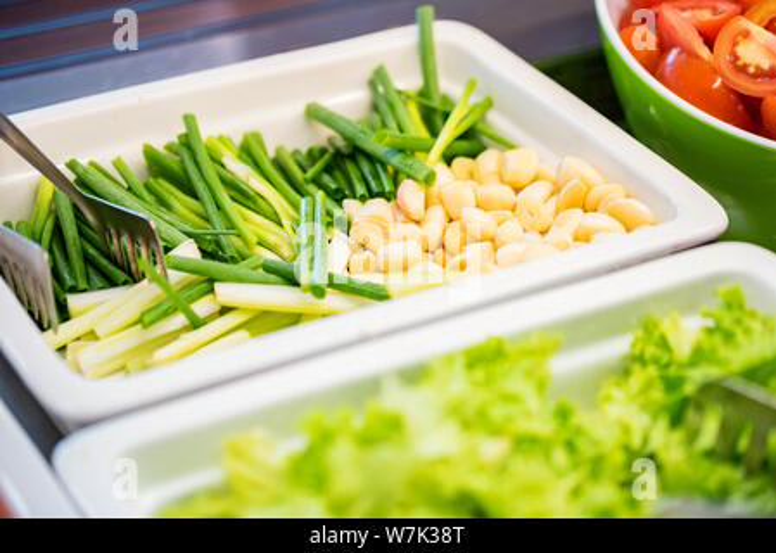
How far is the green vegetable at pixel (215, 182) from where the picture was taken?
Its depth is about 60.7 centimeters.
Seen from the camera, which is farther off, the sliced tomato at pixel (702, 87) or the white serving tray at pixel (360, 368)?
The sliced tomato is farther.
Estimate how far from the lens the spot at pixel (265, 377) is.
I'd say 49.5 centimeters.
